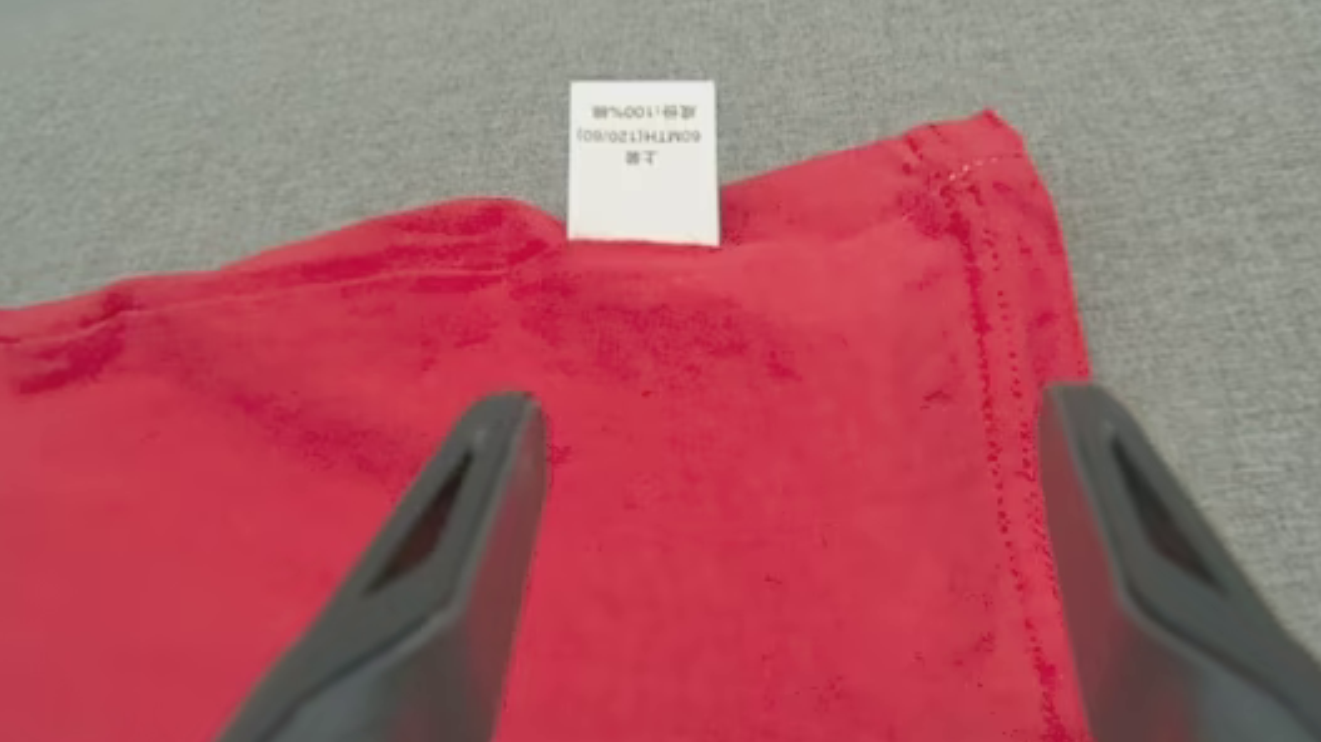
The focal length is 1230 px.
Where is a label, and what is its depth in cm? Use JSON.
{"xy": [647, 121], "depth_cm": 21.7}
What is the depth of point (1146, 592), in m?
0.080
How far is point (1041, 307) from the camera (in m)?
0.197
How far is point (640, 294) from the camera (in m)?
0.206
